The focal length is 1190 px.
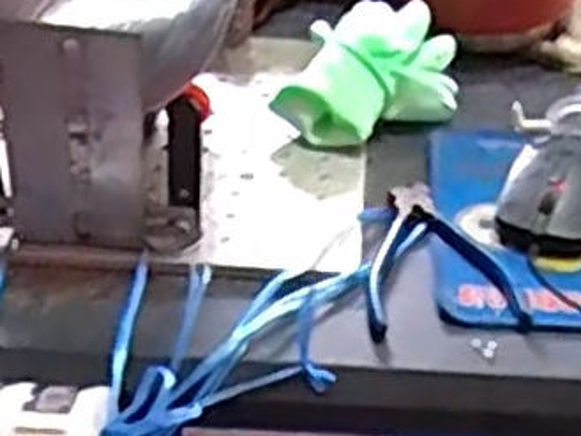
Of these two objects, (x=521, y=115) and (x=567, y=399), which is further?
(x=521, y=115)

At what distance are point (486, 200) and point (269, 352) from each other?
0.196 m

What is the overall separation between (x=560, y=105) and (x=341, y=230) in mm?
231

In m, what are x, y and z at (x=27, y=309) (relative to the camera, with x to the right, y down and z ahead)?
(-0.135, 0.048, 0.622)

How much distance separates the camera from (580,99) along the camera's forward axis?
2.735 feet

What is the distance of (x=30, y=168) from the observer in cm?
63.7

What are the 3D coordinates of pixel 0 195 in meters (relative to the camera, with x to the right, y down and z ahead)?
(-0.155, -0.012, 0.657)

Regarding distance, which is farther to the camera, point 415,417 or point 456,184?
point 456,184

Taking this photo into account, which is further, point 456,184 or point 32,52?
point 456,184

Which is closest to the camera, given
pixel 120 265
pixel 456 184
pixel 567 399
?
pixel 567 399

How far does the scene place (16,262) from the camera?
655mm

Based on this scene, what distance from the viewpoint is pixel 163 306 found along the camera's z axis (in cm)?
63.4

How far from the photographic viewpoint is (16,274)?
64.1cm

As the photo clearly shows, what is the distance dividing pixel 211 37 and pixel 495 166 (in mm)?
237

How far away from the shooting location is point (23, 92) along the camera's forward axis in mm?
608

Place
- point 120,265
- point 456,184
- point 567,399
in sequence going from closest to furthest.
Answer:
1. point 567,399
2. point 120,265
3. point 456,184

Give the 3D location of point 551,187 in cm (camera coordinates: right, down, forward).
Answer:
(15.1, -1.8, 68.3)

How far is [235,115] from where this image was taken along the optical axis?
0.797m

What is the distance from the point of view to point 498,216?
2.211 ft

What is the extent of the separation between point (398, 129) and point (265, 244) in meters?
0.156

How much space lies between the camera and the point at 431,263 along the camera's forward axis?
66.3 cm

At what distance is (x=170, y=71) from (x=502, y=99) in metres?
0.309

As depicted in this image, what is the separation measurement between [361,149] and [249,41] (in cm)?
16.6
